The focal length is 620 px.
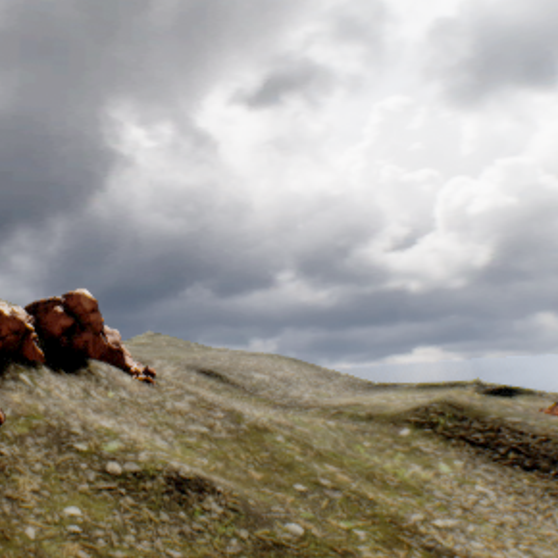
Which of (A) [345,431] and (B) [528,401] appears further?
(B) [528,401]

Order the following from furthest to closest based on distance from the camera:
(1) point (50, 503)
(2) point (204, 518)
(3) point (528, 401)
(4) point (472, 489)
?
(3) point (528, 401) → (4) point (472, 489) → (2) point (204, 518) → (1) point (50, 503)

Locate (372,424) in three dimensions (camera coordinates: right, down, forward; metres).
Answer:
(8.58, 14.36, 72.36)

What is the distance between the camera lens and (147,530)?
41.1m

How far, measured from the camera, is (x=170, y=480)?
1828 inches

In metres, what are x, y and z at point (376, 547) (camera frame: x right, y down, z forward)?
(5.32, 16.52, 45.90)

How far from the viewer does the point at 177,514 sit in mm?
43511

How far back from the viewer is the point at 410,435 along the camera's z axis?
69.2 meters

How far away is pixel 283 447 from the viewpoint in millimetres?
59018

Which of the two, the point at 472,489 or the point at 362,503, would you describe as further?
the point at 472,489

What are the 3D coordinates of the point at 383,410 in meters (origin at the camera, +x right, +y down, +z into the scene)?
(10.42, 13.78, 76.95)

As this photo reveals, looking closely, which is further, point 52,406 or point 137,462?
point 52,406

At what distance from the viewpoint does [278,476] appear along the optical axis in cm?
5300

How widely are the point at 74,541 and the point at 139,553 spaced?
12.7ft

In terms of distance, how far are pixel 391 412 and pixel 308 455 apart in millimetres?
19538

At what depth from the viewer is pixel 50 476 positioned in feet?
141

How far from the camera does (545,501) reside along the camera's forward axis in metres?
59.3

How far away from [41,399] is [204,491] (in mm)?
16163

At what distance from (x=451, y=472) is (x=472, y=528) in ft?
32.5

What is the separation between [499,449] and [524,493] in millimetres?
7261

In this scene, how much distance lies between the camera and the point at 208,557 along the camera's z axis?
4057 cm

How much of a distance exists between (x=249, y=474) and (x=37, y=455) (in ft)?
54.2

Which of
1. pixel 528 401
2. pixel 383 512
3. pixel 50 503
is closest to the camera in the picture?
pixel 50 503
